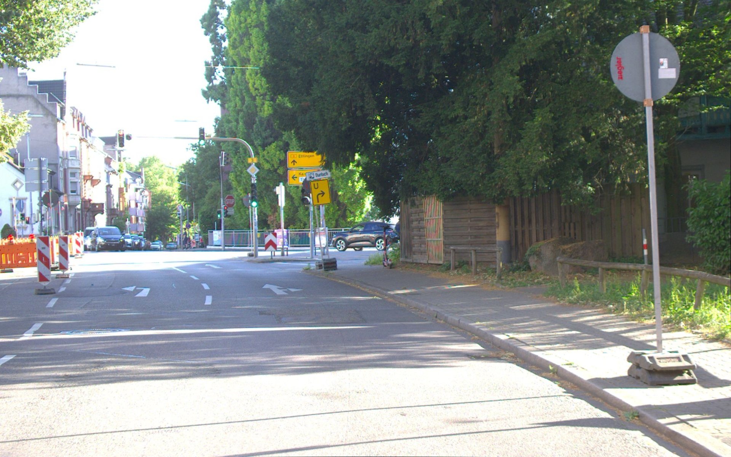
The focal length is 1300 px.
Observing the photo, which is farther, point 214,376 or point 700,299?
point 700,299

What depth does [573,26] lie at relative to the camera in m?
28.4

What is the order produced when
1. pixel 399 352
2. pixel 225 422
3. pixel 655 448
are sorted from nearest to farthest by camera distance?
pixel 655 448 → pixel 225 422 → pixel 399 352

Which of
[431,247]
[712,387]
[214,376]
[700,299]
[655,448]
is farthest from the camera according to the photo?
[431,247]

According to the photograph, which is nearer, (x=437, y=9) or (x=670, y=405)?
(x=670, y=405)

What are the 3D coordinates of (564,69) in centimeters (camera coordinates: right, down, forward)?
(462, -352, 2995)

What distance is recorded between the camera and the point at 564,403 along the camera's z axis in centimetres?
1024

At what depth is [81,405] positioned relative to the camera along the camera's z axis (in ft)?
35.1

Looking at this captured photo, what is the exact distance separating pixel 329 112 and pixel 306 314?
12310 mm

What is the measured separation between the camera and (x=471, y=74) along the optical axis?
96.7 feet

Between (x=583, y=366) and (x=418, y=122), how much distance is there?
2199 cm

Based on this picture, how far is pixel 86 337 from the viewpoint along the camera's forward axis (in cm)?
1678

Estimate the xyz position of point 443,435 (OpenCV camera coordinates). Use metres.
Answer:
(0.54, 1.41, 8.72)

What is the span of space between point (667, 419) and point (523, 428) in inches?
39.0

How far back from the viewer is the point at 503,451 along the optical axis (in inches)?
318

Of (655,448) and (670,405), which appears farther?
(670,405)

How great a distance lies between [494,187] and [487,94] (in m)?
2.00

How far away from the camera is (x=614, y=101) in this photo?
26.7m

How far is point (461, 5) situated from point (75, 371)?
16952 mm

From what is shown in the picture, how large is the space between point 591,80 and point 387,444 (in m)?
20.6

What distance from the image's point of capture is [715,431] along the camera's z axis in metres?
8.36

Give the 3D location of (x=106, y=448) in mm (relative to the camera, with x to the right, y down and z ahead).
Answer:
(-1721, 1494, 8742)

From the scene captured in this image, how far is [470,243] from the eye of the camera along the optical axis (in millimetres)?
30753
